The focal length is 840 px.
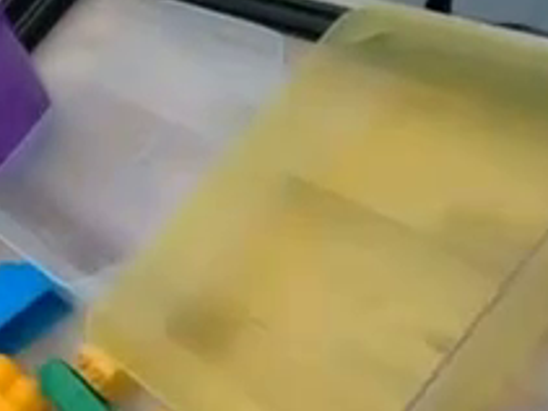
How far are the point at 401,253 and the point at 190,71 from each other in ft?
0.801

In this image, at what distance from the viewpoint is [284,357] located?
0.487 m

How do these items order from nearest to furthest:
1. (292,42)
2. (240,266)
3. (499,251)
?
1. (499,251)
2. (240,266)
3. (292,42)

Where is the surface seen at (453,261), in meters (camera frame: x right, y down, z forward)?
(0.092, 0.031, 0.486)

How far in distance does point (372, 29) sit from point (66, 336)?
27.0 cm

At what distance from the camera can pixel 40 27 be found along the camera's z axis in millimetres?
772

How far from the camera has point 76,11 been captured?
77.1 centimetres

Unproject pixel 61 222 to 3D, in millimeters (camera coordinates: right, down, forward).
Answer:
(-159, 11, 619)

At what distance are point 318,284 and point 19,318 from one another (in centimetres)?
19.8

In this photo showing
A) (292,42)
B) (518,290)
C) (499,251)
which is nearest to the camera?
(518,290)

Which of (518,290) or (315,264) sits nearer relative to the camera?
(518,290)

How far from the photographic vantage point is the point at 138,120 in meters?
0.651

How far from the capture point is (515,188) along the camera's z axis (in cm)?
49.9

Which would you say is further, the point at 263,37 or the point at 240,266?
the point at 263,37

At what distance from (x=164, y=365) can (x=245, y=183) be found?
0.120 m

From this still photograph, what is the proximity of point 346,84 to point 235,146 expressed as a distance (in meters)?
0.084

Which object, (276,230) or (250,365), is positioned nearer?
(250,365)

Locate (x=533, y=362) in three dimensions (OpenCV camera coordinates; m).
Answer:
(0.122, 0.077, 0.440)

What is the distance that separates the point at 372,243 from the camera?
51.1cm

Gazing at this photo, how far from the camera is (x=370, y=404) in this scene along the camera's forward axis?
453 millimetres

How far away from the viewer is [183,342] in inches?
20.32

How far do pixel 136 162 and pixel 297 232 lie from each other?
15.5 cm

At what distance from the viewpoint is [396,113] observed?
1.823 ft
